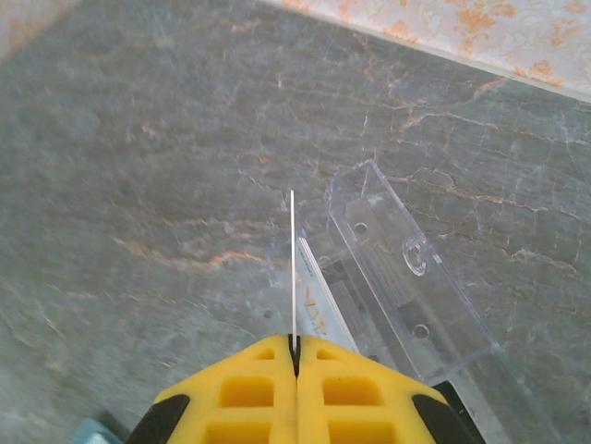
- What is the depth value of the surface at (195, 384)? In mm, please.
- About 66 millimeters.
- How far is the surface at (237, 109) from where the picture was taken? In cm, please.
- About 35.6 centimeters.
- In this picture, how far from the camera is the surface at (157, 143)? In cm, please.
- About 35.3 centimeters.
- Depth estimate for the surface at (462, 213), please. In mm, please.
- About 267 millimeters.
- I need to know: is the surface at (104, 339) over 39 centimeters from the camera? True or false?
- False.
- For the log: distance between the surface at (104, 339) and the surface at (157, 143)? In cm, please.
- About 18.4 centimeters.
